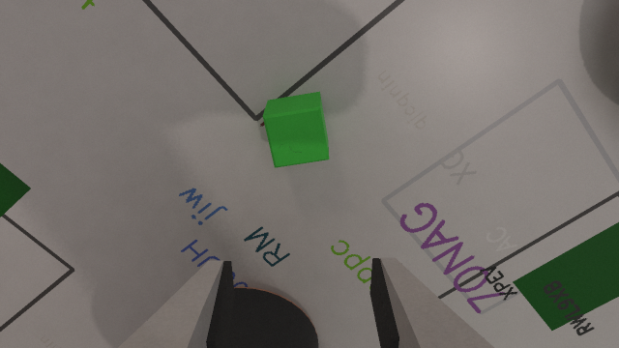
depth reading for the spot at x=500, y=335 (inches) = 9.6
the cube near x=296, y=130 z distance from camera (inches) = 6.8
farther target (the spot at x=599, y=221, the spot at x=100, y=34) = spot at x=599, y=221
the spot at x=308, y=312 z-depth (inches) = 9.4
the spot at x=532, y=243 depth (inches) = 8.6
Euclidean the cube near x=296, y=130–the spot at x=532, y=243 (inches) = 5.0
3D dist the spot at x=308, y=312 to the spot at x=66, y=4 (inches) = 6.8
